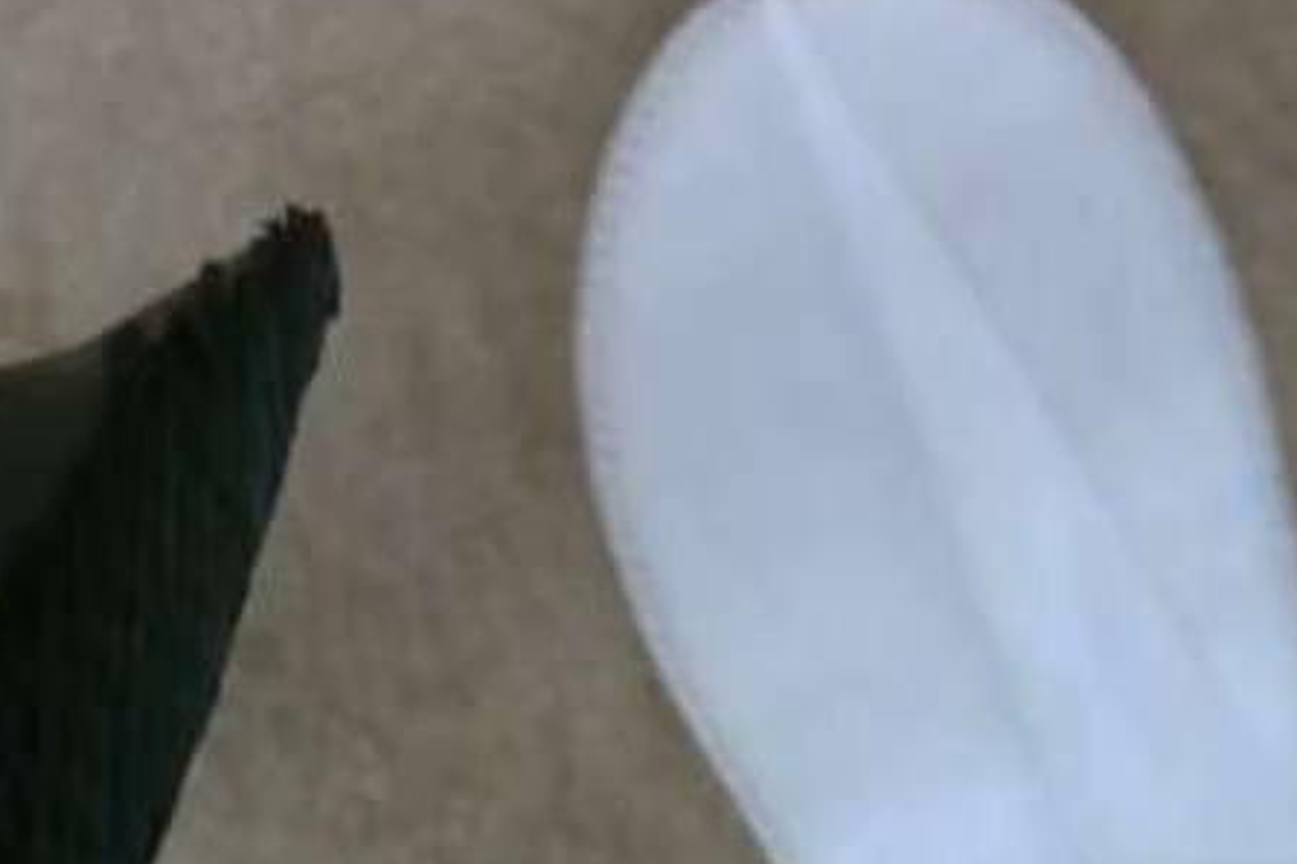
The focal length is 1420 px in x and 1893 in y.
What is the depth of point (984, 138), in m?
0.246
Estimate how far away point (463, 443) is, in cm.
26.1
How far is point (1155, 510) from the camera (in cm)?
25.5
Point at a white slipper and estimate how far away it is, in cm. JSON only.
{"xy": [920, 385], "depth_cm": 25.1}
